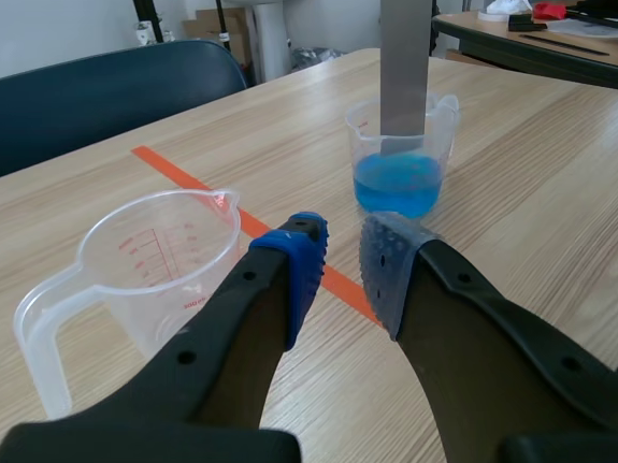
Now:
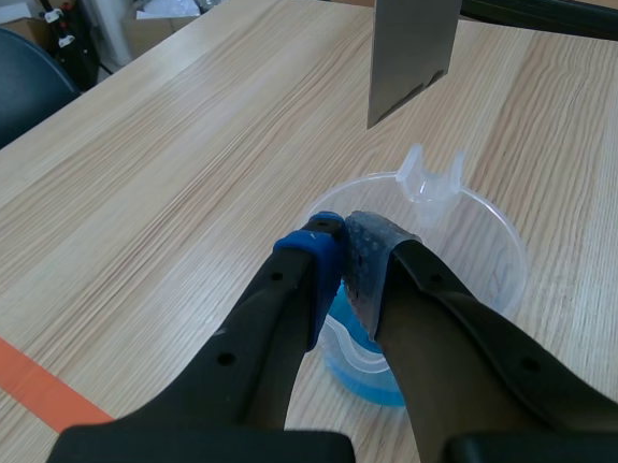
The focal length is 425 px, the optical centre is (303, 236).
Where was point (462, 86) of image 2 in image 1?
[503, 107]
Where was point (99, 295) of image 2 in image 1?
[240, 166]
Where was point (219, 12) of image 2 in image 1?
[350, 56]
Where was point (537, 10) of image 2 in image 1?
[588, 71]
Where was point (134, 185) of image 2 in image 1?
[271, 128]
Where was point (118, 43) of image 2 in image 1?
hidden
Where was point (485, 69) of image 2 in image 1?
[526, 100]
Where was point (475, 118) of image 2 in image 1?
[503, 123]
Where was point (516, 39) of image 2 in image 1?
[561, 87]
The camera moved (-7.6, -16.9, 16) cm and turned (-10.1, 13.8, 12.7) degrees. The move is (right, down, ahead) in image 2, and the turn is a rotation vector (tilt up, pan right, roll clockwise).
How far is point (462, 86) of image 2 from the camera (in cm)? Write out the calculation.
In image 1: (503, 107)
Lens distortion: small
Corrected for the turn = (503, 107) rotated by (10.1, -13.8, -12.7) degrees = (359, 2)
Disparity in x = 359 - 462 = -103 px
Pixels from centre = 359 - 303 = 56 px
Depth = (focal length * move right - pixels from centre * move ahead) / disparity = (425 * (-7.6) - 56 * 16) / (-103) = (-3230 - 896) / (-103) = -4126 / (-103) = 40.1 cm
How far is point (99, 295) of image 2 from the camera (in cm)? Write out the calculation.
In image 1: (240, 166)
Lens distortion: small
Corrected for the turn = (240, 166) rotated by (10.1, -13.8, -12.7) degrees = (99, 108)
Disparity in y = 108 - 295 = -187 px
Pixels from centre = 108 - 236 = -128 px
Depth = (focal length * move down - pixels from centre * move ahead) / disparity = (425 * (-16.9) - (-128) * 16) / (-187) = (-7182.5 - (-2048)) / (-187) = -5134.5 / (-187) = 27.5 cm
